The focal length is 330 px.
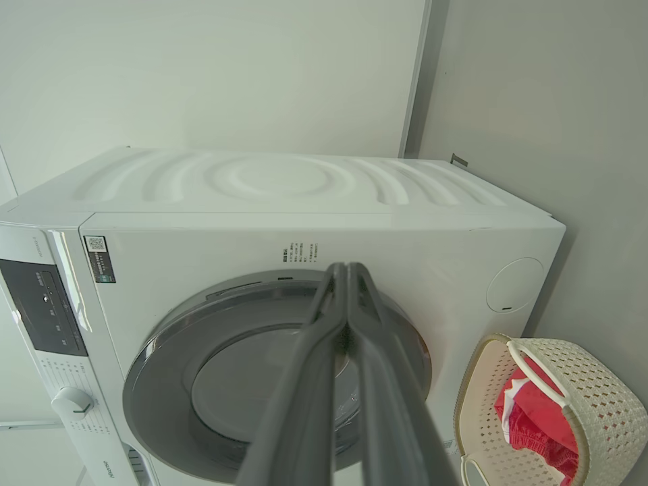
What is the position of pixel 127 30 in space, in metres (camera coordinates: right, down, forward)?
(-0.415, -0.449, 0.691)

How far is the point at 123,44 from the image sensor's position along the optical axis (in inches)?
27.53

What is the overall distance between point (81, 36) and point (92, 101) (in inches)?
5.13

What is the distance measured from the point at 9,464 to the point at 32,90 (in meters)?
1.100

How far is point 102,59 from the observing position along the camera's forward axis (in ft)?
2.313

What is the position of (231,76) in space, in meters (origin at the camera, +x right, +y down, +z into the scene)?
(-0.214, -0.383, 0.765)

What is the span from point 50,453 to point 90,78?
1131 millimetres

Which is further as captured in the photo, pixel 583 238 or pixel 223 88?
pixel 223 88

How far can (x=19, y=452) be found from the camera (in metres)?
1.018

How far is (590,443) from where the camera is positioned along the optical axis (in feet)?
0.976

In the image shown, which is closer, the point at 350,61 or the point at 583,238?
the point at 583,238

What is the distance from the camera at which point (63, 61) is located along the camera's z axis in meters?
0.691

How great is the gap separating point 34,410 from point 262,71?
1311 mm

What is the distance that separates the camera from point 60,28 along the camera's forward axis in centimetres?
66.8

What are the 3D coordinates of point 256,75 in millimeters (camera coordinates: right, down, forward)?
(-157, -392, 775)

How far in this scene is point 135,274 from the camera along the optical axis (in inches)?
13.41

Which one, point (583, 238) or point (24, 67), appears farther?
point (24, 67)

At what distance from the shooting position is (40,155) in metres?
0.770

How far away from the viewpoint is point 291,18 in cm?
73.6

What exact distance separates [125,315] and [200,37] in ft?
2.083

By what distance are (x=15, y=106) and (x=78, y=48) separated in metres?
0.196
